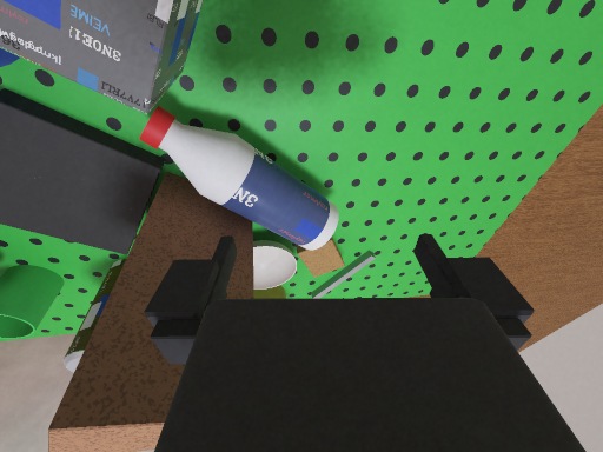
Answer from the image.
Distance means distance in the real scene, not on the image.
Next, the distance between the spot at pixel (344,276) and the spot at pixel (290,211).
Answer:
8.4 in
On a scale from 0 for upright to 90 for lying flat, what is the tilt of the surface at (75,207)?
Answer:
90 deg
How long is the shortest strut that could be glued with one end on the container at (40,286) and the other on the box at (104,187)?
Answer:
3.5 in
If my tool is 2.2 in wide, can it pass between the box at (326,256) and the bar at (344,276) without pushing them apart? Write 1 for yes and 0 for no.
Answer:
0
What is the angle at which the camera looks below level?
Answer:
46 deg
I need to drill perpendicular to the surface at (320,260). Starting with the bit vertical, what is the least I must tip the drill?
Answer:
0 deg
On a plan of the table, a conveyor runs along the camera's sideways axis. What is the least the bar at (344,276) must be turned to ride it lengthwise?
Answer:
49 deg
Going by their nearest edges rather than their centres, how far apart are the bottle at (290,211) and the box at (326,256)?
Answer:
1.2 in
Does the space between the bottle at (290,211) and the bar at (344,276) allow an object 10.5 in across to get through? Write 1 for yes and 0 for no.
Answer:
0
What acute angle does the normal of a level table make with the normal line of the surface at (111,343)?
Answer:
90 deg
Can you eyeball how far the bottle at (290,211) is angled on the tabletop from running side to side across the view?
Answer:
43 deg
